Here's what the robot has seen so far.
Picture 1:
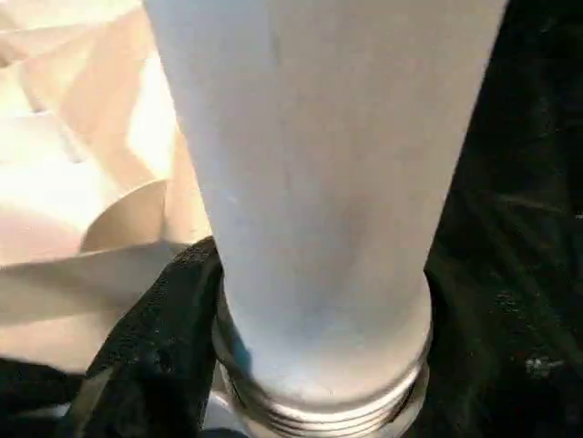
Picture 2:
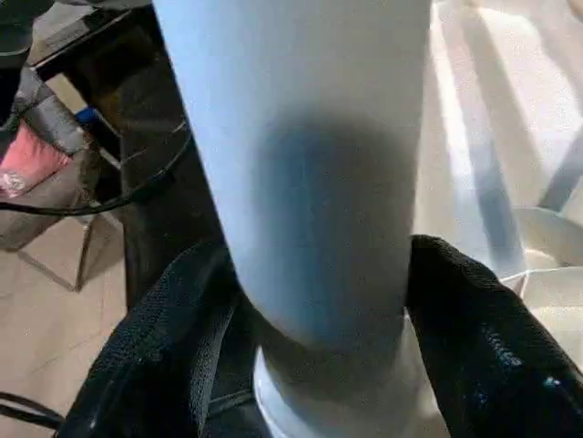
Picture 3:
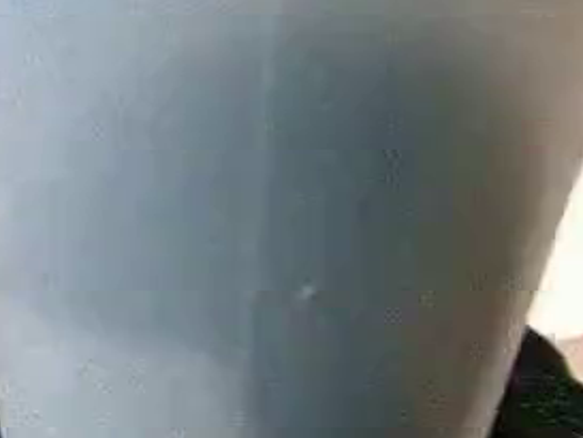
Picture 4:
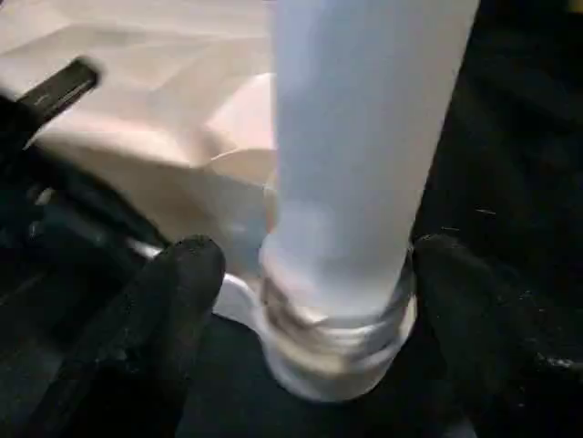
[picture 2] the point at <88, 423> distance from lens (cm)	5.4
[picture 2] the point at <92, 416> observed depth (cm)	5.4
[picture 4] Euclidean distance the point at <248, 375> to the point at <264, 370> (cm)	0.8
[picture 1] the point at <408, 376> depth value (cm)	8.2
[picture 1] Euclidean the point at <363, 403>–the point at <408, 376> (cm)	1.2
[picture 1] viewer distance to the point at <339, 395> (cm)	8.0
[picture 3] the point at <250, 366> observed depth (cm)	5.6
